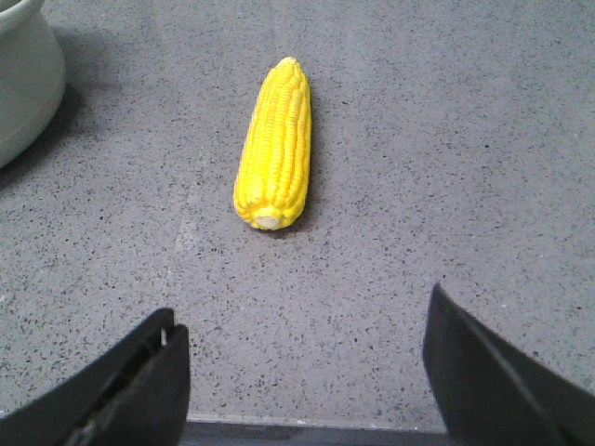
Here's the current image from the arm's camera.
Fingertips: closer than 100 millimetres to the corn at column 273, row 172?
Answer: Nope
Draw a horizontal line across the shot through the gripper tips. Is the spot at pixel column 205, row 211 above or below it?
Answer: Above
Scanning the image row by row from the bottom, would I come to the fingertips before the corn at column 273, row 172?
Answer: Yep
